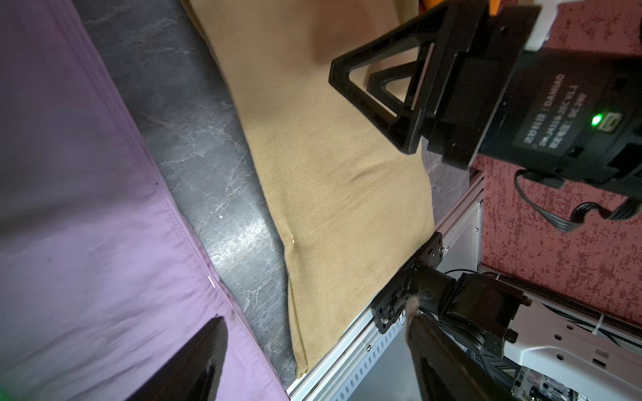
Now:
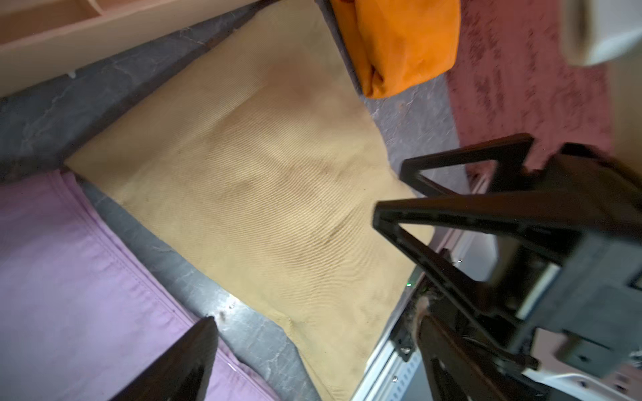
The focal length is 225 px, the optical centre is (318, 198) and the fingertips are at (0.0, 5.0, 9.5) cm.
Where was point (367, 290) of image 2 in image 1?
[366, 254]
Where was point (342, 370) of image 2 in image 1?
[322, 323]
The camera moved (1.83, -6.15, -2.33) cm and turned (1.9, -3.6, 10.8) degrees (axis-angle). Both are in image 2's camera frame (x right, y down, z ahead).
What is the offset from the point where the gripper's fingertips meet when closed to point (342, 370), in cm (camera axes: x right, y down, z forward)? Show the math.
Same point in image 1: (322, 323)
Lens distortion: small, but non-square pixels can throw off triangulation
Depth: about 28.0 cm
Right of the camera: about 2.9 cm
Down from the camera: about 20.1 cm
From the fingertips = (right, down, depth) - fingertips = (2.9, 20.1, 28.0) - (0.0, 5.0, 9.5) = (2.9, 15.1, 18.5) cm
Would the fingertips close on that exact spot? no
